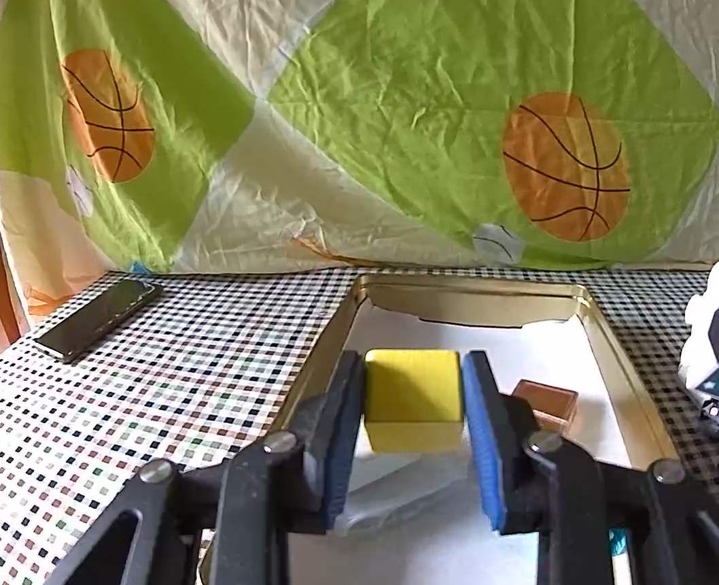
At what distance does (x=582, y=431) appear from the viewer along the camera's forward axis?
0.221 meters

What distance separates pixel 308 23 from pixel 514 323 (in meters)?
0.335

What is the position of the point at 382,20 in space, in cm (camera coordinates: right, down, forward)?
(1.4, -25.0, 32.4)

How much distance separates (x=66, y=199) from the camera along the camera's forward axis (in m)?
0.440

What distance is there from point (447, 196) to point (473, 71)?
13.0 centimetres

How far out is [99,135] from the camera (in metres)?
0.381

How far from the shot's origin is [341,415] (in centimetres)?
9.2

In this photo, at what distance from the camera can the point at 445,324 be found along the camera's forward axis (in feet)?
1.152

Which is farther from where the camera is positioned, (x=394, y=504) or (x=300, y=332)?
(x=300, y=332)

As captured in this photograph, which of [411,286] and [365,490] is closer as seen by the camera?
[365,490]

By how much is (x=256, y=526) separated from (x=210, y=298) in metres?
0.399

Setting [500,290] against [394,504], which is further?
[500,290]

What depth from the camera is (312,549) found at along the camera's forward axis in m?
0.168

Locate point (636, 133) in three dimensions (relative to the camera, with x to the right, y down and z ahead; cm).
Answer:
(29.0, -16.5, 34.4)

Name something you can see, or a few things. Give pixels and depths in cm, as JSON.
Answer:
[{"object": "basketball-print sheet", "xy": [424, 65], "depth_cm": 34.1}, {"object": "gold tin tray", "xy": [624, 385], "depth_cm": 21.4}, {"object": "brown block", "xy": [547, 402], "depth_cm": 23.1}, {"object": "checked tablecloth", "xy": [119, 405], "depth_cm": 27.0}, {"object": "black phone", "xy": [97, 310], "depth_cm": 39.2}, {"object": "yellow block", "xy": [412, 400], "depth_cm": 11.5}]

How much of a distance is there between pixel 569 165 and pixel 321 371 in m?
0.313

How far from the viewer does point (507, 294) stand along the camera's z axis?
1.094ft

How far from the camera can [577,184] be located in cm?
37.5
